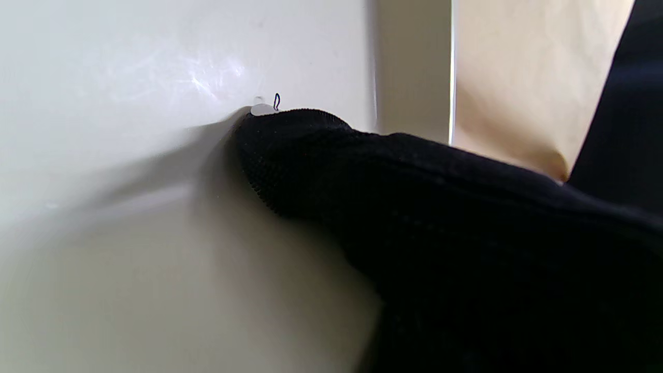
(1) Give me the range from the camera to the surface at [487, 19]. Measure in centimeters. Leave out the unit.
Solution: 60.5
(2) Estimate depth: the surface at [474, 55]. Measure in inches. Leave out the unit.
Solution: 24.3
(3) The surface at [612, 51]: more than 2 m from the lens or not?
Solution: no
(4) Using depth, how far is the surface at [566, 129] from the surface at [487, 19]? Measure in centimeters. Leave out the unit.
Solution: 35.0
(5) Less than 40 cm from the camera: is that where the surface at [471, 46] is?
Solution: no
